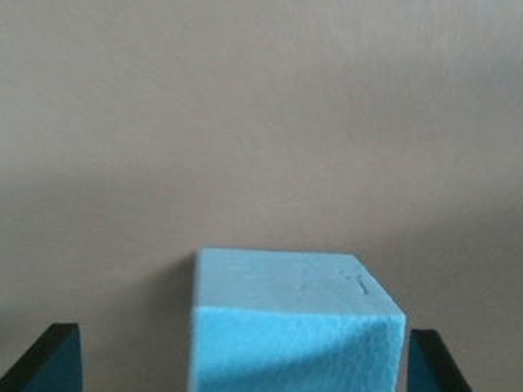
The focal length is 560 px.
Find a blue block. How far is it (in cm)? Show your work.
Position in the image: (296, 330)
Edges: (192, 368), (395, 377)
Apparent size = sqrt((395 - 192)^2 + (377 - 368)^2) = 203 px
Actual size ≈ 5.8 cm
Distance from the camera = focal length * actual size / apparent size = 560 * 5.8 / 203 = 16.0 cm
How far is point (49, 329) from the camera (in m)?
0.14
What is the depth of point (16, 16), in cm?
19.6
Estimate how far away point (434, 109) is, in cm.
21.7
